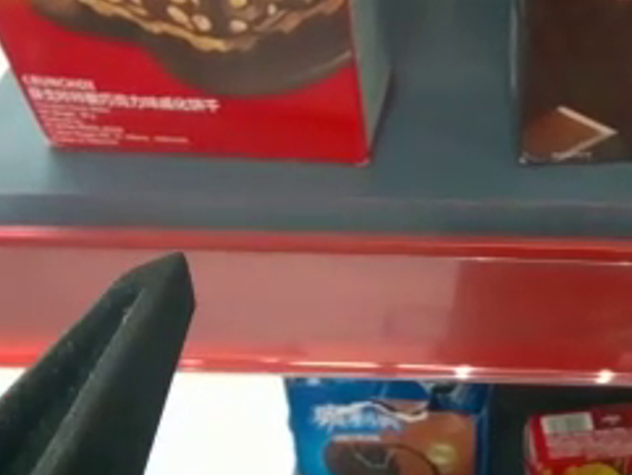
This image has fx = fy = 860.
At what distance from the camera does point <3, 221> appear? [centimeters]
25
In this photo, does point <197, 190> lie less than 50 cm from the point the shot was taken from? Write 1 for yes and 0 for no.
1
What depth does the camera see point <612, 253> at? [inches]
8
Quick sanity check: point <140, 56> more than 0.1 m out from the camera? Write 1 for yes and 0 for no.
1
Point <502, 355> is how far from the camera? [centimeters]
22
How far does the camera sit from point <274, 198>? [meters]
0.23
